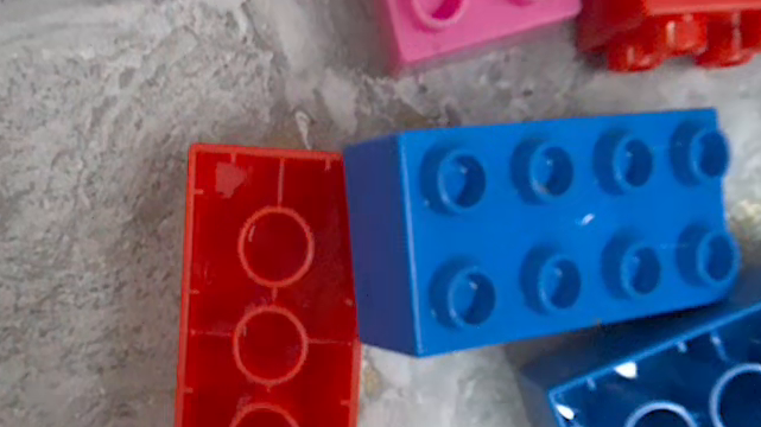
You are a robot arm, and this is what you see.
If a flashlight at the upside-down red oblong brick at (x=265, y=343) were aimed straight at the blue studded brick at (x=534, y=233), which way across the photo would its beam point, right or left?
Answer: right
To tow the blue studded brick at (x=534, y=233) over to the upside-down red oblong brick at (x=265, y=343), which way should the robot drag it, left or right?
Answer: left
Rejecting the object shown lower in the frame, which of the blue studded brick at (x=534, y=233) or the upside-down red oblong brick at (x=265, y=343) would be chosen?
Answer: the blue studded brick
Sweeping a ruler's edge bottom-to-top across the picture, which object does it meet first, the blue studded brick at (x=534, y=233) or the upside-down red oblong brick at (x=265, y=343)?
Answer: the upside-down red oblong brick
